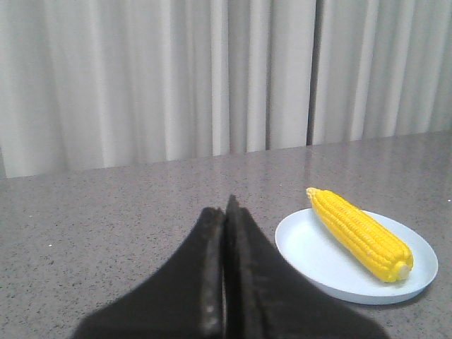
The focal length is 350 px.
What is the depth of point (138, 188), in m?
0.63
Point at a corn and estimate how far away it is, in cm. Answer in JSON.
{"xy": [380, 251], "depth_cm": 37.9}
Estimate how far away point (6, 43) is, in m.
0.62
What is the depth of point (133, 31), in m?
0.69
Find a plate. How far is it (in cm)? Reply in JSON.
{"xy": [305, 243], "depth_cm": 45.3}
